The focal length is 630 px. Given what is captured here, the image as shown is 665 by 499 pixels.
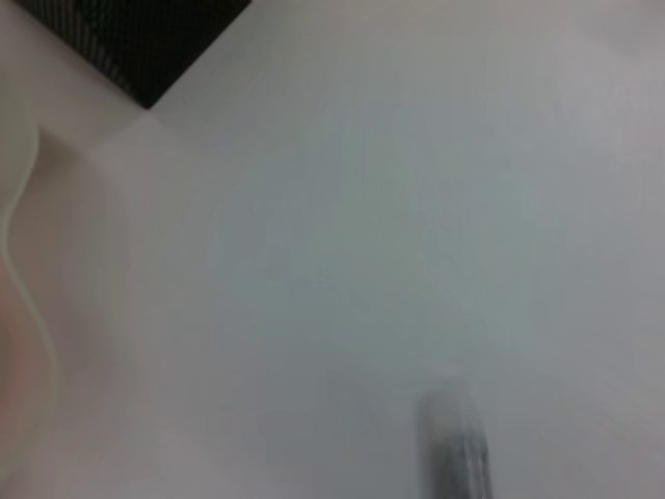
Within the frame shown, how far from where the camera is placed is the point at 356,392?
7.76 inches

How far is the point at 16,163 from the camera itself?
0.16m

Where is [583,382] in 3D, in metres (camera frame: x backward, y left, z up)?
(-0.198, -0.080, -0.040)

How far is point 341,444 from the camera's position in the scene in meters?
0.19

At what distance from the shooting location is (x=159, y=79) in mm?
210

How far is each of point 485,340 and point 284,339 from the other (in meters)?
0.06

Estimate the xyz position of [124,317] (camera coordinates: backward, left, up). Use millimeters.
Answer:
(-202, 64, -21)

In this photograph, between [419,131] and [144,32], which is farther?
[419,131]

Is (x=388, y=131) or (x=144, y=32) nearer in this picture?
(x=144, y=32)

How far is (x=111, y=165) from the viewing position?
0.21 metres

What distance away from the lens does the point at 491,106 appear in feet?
0.71

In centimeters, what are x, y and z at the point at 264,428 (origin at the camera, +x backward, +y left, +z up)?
(-19.5, 1.9, -5.4)

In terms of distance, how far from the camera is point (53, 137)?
0.703 feet

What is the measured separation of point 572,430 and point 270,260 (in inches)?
4.21

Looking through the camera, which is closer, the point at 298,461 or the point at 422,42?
the point at 298,461

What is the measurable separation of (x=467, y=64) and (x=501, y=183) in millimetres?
44

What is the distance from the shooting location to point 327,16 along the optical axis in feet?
0.73

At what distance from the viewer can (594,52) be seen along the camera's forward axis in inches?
8.69

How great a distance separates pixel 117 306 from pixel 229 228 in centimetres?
4.3

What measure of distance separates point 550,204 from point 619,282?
0.03 metres

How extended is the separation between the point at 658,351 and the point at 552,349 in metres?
0.03
